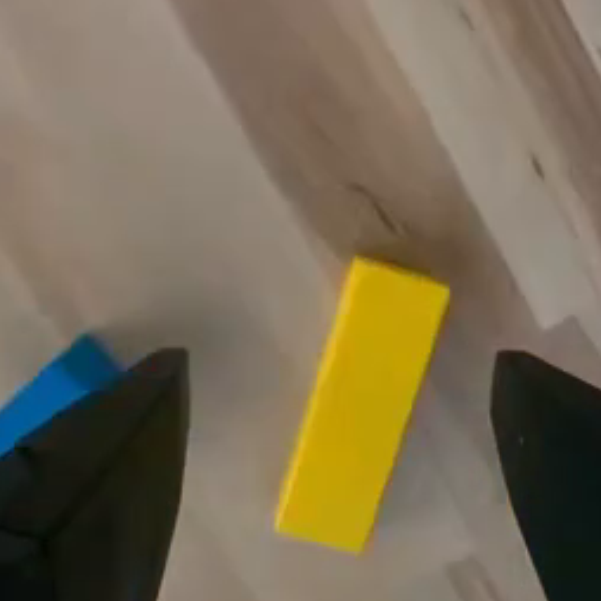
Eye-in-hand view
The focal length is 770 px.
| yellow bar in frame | Yes |
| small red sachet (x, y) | Small red sachet not visible |
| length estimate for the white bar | Not in the image |
